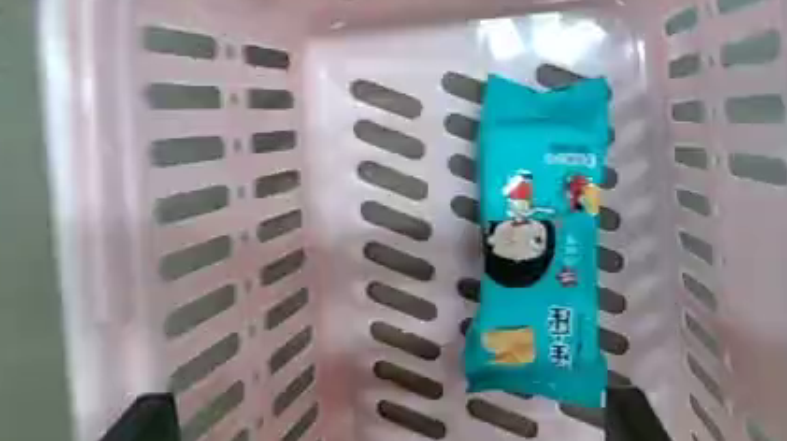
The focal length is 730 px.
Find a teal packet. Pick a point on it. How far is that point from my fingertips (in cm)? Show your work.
Where the fingertips would meet: at (398, 395), depth ≈ 15.6 cm
Teal packet: at (541, 139), depth ≈ 28.5 cm
Forward = object depth − fingertip depth = 28.5 − 15.6 = 12.9 cm
Right of the fingertips ≈ 4.9 cm
Down from the fingertips ≈ -5.6 cm
Straight-line distance = √(forward² + right² + down²) = √(12.9² + 4.9² + (-5.6)²) = 14.9 cm
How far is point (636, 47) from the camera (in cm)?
30.8
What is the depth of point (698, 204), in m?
0.262
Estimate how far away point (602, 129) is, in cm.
28.6
